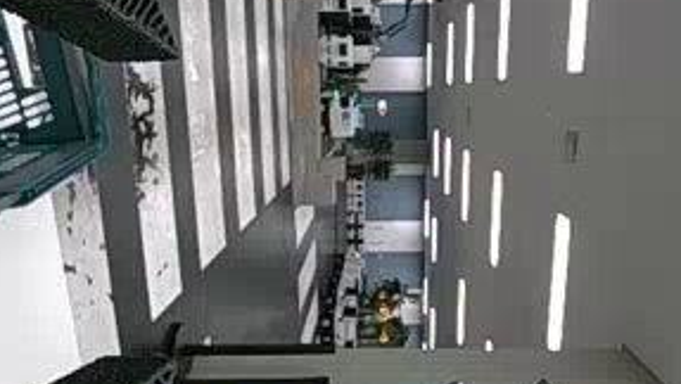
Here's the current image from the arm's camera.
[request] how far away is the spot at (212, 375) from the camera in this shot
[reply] roughly 310.8 centimeters
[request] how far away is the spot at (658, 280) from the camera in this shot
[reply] roughly 273.2 centimeters
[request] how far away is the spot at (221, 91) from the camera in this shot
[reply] roughly 377.5 centimeters
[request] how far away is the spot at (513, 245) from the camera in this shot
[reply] roughly 571.3 centimeters
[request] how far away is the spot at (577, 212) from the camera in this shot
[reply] roughly 390.3 centimeters
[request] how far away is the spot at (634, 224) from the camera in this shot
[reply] roughly 301.7 centimeters
